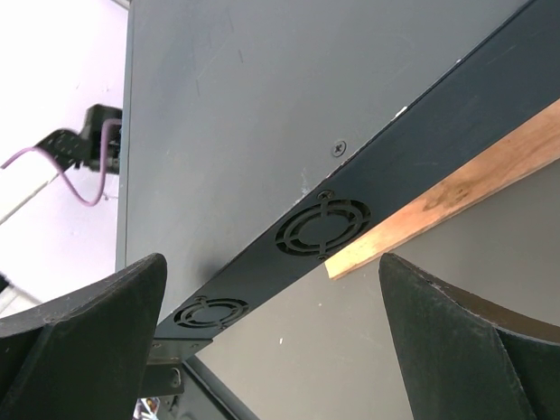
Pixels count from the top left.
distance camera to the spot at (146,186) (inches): 9.3
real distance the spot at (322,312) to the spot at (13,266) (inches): 29.7
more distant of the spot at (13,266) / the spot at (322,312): spot at (13,266)
